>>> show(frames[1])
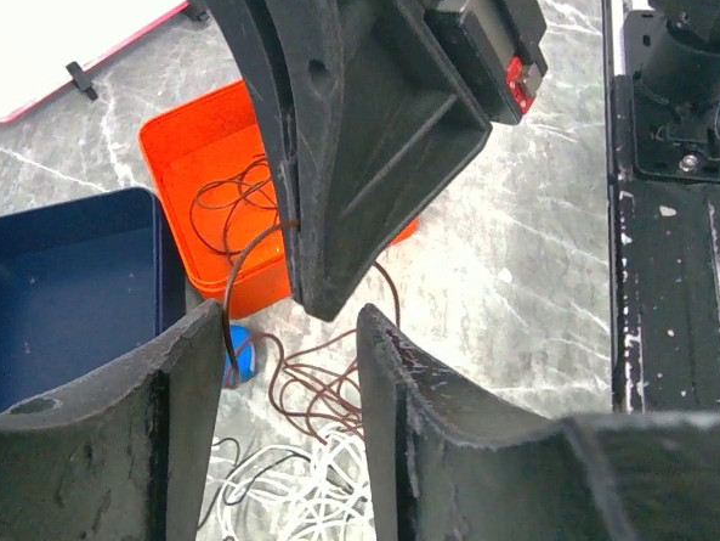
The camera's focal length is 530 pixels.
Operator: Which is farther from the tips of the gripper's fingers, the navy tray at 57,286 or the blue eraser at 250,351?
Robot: The navy tray.
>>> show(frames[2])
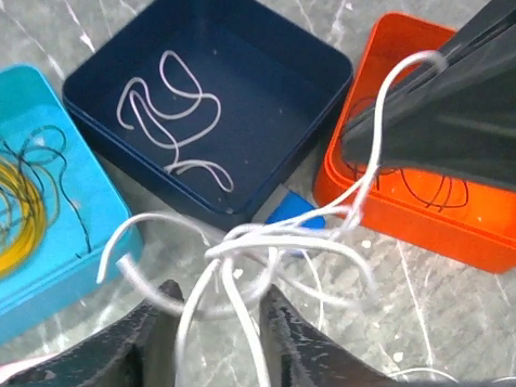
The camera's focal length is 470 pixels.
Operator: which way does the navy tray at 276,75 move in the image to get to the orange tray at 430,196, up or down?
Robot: Down.
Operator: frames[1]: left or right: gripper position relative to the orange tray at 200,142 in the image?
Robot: Right.
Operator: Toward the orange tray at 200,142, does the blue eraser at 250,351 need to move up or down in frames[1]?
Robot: Up.
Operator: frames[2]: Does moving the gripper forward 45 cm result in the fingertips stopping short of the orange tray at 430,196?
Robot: No.
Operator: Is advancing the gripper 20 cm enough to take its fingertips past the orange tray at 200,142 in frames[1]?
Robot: No.
